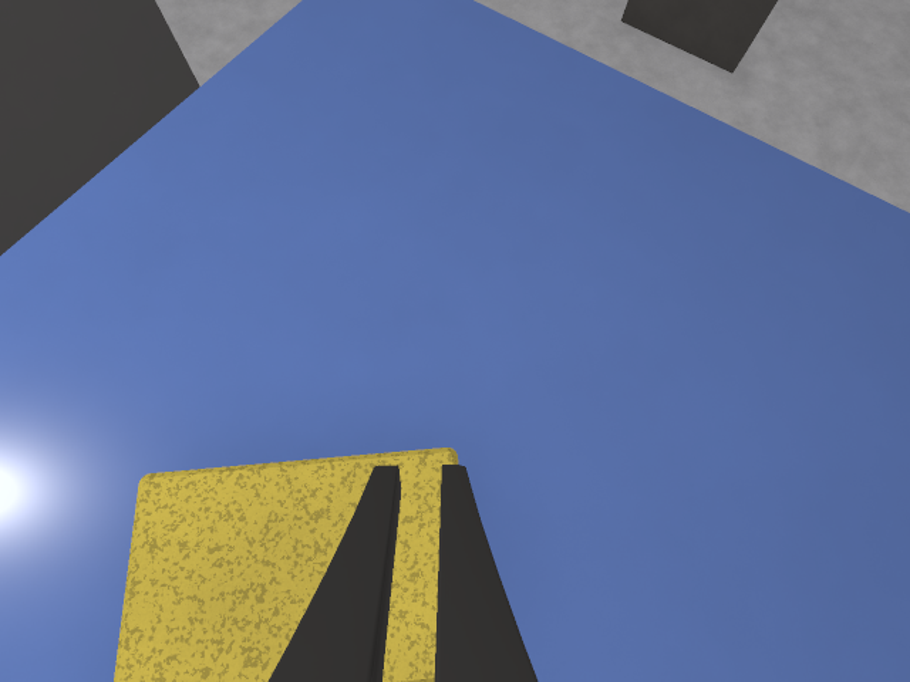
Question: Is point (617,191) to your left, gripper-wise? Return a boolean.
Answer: False

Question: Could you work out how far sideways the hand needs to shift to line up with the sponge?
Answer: 52 mm left

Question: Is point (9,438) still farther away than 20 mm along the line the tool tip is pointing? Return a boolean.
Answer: True

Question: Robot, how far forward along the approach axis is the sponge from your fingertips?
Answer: Roughly 6 mm

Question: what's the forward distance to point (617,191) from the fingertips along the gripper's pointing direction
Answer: Roughly 165 mm

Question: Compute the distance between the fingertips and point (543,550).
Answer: Roughly 87 mm

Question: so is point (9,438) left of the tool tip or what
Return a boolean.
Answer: True

